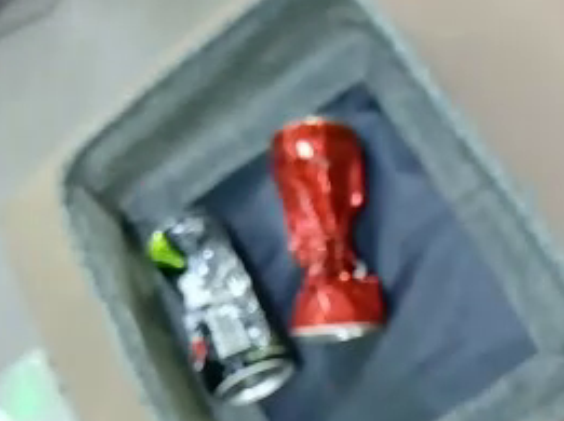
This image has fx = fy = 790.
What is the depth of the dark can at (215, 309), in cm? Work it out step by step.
Physical size ~ 12.1 cm
Edges: (172, 223), (260, 398)
Size in pixels = sqrt((260 - 172)**2 + (398 - 223)**2) = 196 px
Depth = focal length * physical size / size in pixels = 790 * 12.1 / 196 = 48.8 cm
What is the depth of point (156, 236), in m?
0.494
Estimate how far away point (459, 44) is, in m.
0.470
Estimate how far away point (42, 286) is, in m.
0.536
